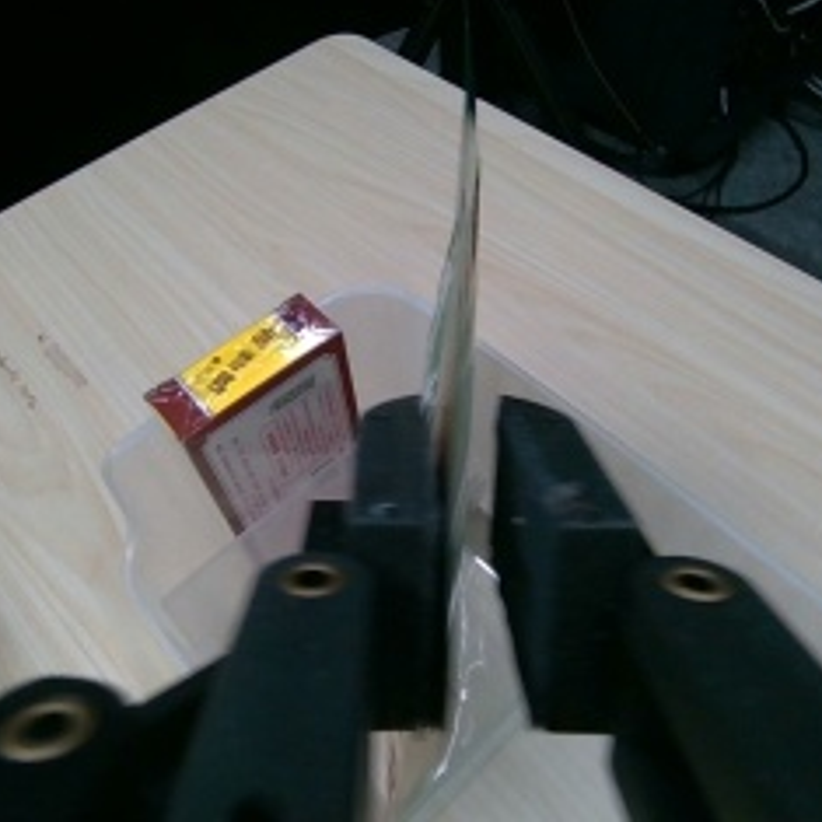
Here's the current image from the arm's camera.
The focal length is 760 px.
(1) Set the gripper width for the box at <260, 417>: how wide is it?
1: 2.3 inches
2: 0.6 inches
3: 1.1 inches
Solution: 1
